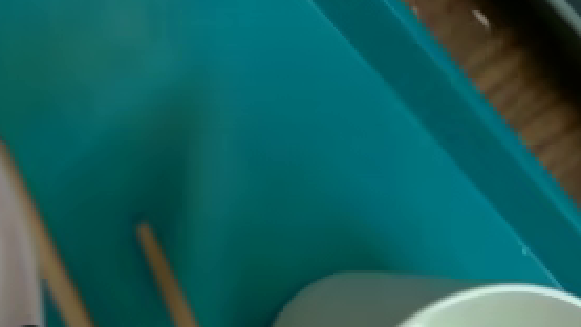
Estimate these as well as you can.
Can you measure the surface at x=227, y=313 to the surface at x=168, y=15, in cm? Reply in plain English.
The distance is about 9.0 cm.

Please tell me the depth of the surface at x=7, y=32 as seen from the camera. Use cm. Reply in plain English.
Maybe 18.7 cm.

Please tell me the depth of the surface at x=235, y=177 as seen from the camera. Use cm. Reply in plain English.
It's roughly 20.4 cm from the lens.

